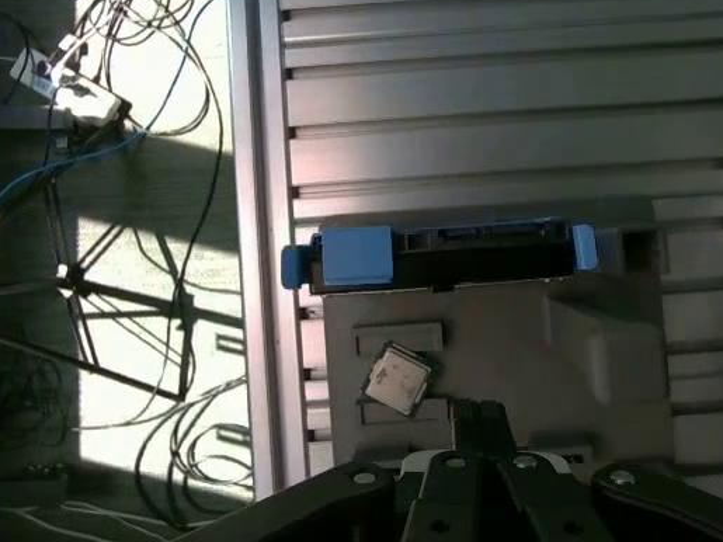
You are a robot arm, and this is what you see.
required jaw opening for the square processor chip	36 millimetres.
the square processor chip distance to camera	342 millimetres.
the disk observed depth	210 millimetres.
